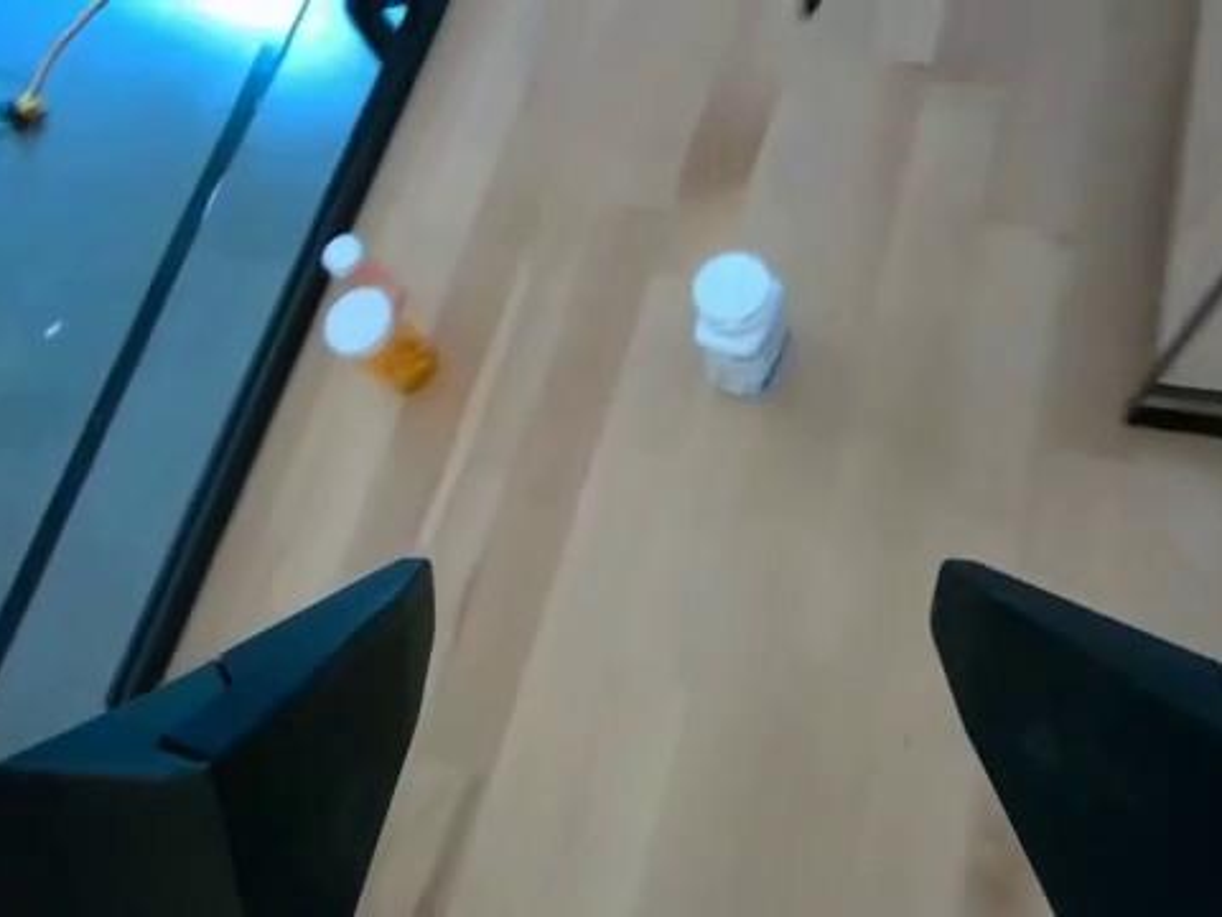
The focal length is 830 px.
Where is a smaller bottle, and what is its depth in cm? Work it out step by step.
Pixel: (370, 334)
Opposite edges: (337, 299), (423, 385)
Apparent span = sqrt((423 - 337)**2 + (385 - 299)**2) = 122 px
Actual span ~ 7.7 cm
Depth = focal length * actual span / apparent span = 830 * 7.7 / 122 = 52.4 cm
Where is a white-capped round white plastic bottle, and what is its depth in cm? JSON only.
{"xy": [742, 332], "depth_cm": 41.9}
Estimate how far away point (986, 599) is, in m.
0.094
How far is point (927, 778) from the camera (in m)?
0.388
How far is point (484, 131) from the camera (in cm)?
60.9
